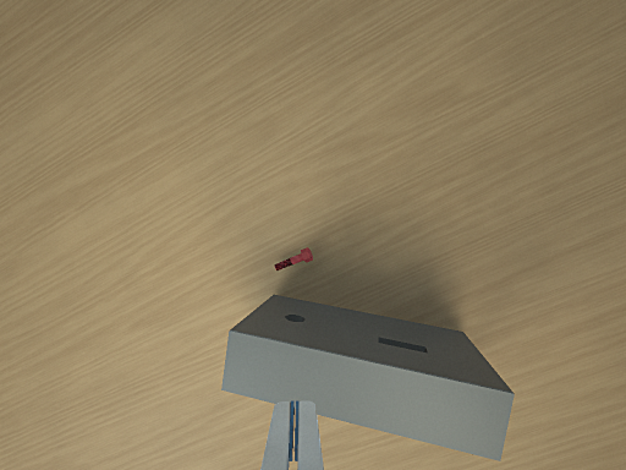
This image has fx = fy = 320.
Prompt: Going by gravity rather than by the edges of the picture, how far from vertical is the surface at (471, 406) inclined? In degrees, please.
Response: 90

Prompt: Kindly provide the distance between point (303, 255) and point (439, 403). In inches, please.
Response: 5.0

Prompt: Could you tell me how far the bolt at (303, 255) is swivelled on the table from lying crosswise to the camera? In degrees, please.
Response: 23

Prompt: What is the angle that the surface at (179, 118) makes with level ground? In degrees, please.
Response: 0

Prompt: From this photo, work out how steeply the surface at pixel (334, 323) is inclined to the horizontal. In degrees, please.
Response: 90

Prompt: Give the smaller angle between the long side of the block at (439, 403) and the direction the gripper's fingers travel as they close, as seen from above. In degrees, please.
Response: 9

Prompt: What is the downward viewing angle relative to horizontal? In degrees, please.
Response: 80

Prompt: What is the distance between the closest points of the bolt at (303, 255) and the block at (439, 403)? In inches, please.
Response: 0.8

